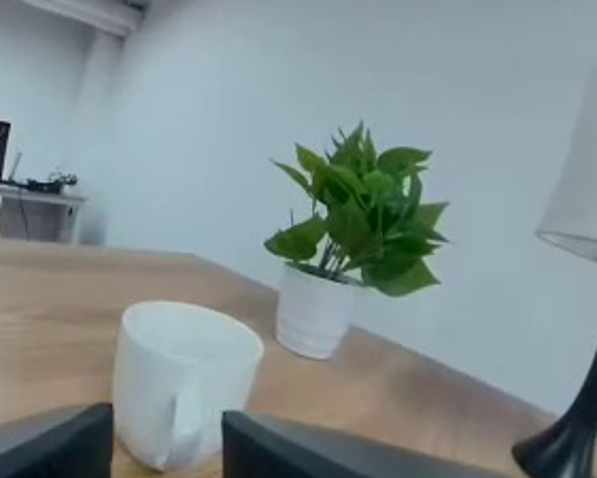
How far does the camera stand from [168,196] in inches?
72.52

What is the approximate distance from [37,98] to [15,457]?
11.746 ft

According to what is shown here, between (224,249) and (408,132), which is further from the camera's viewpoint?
(224,249)

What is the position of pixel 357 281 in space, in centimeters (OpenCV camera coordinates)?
(7.4, 5.2, 41.9)

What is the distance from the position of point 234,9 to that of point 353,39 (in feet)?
2.79

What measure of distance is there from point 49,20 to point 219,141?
101.44 inches

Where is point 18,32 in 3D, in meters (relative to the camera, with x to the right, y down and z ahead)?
(-2.421, -2.096, 1.968)

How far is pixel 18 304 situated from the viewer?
0.25 m

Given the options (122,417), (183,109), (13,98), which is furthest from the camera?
(13,98)

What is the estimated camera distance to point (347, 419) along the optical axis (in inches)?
10.89

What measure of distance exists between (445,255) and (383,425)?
815 mm

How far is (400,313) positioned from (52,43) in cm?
359.4

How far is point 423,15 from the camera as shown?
3.493 ft

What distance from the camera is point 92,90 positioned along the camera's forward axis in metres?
2.46

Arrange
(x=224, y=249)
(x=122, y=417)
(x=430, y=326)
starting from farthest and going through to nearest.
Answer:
(x=224, y=249), (x=430, y=326), (x=122, y=417)

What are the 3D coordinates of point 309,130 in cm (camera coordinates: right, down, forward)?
(5.7, -43.1, 131.6)

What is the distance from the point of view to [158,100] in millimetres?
2016

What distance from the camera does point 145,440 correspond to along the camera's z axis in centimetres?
13.1

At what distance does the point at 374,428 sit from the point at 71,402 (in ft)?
0.83

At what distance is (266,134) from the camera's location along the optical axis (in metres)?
1.45

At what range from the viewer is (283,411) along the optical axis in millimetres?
257

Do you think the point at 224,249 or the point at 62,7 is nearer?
the point at 224,249

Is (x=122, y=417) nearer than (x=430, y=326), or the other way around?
(x=122, y=417)
